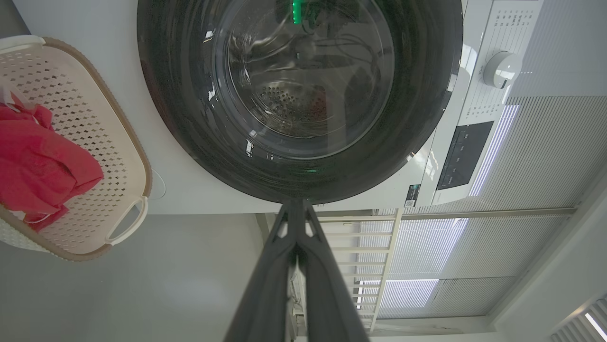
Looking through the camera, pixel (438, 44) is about 0.312 metres away.
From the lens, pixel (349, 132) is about 0.462 metres away.
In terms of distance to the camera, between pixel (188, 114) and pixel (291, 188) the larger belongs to pixel (291, 188).
